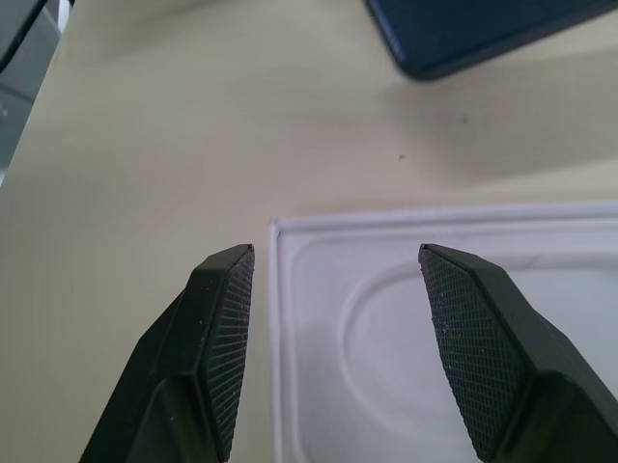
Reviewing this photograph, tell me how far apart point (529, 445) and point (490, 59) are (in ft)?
0.595

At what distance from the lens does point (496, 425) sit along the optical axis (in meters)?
0.063

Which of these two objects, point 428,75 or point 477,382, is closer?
point 477,382

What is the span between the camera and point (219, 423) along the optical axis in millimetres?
65

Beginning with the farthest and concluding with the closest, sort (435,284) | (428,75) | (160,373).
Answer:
1. (428,75)
2. (435,284)
3. (160,373)

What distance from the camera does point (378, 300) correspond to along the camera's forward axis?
0.135 m

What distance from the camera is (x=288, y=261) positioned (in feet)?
0.468

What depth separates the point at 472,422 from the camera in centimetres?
7.2

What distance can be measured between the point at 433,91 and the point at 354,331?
0.401 feet

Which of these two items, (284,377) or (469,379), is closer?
(469,379)

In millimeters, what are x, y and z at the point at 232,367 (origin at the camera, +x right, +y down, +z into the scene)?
(-14, 26, 72)

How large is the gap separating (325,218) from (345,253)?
15 mm

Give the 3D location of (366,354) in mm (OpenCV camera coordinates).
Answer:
(21, 42, 128)

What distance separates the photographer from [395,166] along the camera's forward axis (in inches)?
6.39

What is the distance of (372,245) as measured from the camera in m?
0.144

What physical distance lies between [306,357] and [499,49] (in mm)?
172

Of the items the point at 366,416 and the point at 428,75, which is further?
the point at 428,75

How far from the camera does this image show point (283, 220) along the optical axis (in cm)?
14.8

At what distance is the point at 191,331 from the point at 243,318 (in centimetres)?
1.9

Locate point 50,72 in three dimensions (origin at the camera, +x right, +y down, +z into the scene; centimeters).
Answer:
(-15.0, -9.4, 22.3)

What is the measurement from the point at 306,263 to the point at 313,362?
0.035m

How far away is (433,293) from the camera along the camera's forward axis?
9.6 cm

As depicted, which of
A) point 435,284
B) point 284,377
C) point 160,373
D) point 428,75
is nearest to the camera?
point 160,373
